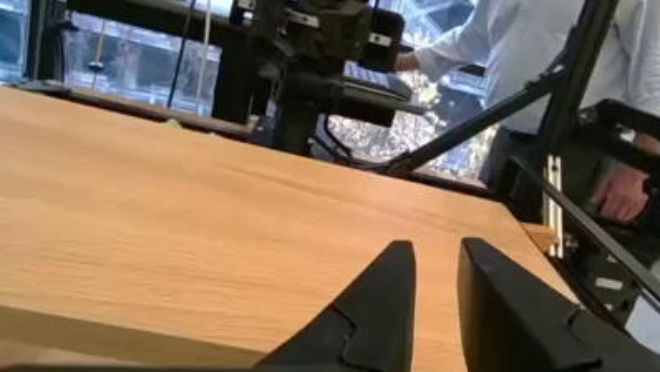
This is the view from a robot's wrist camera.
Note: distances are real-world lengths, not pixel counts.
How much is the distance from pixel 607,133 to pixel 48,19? That's roughly 1.118 metres.
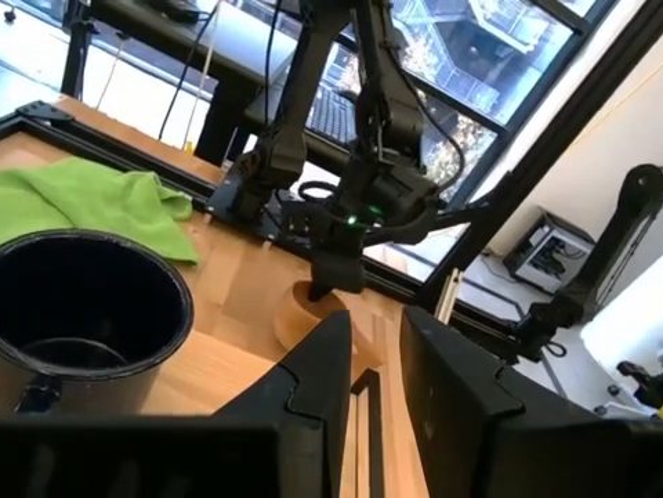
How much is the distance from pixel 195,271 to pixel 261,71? That's roughly 0.618 metres.
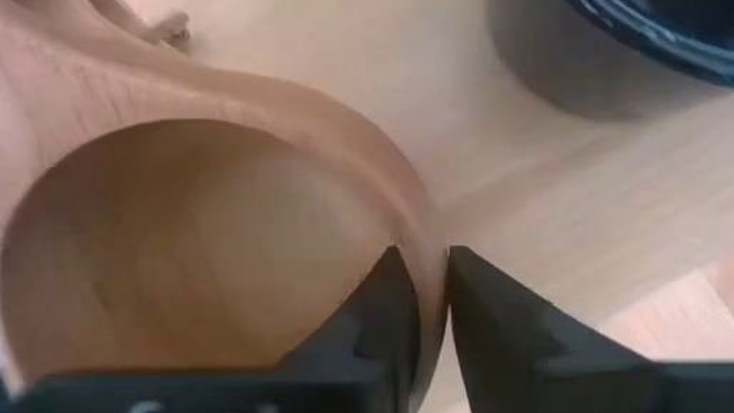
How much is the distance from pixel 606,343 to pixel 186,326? That's roughly 0.106 metres.
